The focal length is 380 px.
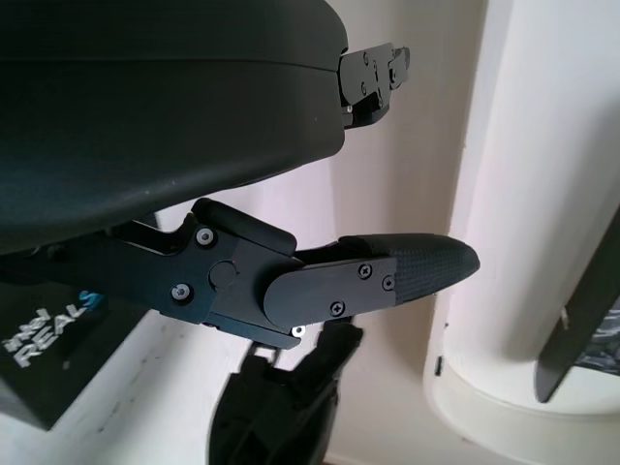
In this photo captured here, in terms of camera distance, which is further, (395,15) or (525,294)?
(525,294)

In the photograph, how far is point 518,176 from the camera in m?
0.47

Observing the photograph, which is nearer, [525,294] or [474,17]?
[474,17]

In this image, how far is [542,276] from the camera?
564 millimetres

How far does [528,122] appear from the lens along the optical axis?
0.42 m

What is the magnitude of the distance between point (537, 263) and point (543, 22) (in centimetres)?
32.8

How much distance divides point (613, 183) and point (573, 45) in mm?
178

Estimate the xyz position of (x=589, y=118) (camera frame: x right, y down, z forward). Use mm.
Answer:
(304, -120, 409)

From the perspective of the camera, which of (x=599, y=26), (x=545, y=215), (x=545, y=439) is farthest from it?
(x=545, y=439)

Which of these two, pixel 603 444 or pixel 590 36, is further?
pixel 603 444

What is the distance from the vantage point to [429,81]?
42.2 cm

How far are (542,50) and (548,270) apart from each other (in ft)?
1.05

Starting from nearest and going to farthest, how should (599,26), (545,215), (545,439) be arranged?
(599,26) → (545,215) → (545,439)

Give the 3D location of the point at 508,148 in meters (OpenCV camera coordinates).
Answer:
(0.236, -0.096, 0.449)

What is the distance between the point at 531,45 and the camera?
377 mm

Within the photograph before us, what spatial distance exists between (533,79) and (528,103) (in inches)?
0.99

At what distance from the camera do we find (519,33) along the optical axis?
1.225 feet

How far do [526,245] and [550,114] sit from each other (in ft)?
0.64

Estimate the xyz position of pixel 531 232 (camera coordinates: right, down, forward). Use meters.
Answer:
(0.305, 0.005, 0.518)

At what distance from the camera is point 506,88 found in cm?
40.7

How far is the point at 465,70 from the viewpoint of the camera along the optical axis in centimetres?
40.4

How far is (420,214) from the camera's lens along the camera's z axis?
54.3 cm
